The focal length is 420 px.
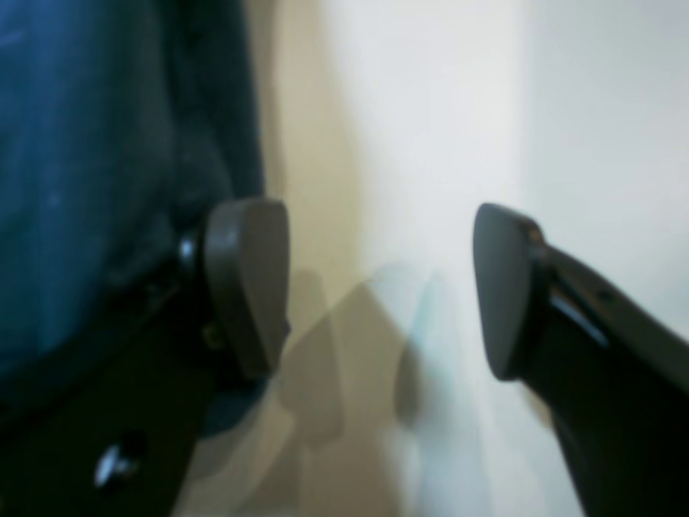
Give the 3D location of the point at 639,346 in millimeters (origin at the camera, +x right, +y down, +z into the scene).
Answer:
(44, 13, 58)

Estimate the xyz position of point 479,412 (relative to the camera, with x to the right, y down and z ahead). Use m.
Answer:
(0.040, 0.045, 0.119)

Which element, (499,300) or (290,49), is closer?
(499,300)

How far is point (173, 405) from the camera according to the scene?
78 mm

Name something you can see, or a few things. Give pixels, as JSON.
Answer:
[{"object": "blue cloth", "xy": [30, 179]}]

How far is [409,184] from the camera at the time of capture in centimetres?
13.3

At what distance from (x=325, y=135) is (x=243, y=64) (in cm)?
3.2

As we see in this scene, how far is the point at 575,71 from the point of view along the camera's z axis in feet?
0.45

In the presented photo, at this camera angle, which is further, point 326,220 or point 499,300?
point 326,220

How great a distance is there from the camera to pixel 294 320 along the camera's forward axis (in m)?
0.13

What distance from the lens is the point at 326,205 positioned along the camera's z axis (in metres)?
0.13

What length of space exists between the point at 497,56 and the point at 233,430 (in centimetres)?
14.7

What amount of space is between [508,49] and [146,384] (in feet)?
0.48

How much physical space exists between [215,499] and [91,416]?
7.5 cm

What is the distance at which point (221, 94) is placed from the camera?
12.9 cm

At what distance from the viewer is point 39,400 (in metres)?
0.06

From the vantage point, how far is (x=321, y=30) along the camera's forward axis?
0.14m

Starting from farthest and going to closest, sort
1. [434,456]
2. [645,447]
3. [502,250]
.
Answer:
[434,456]
[502,250]
[645,447]
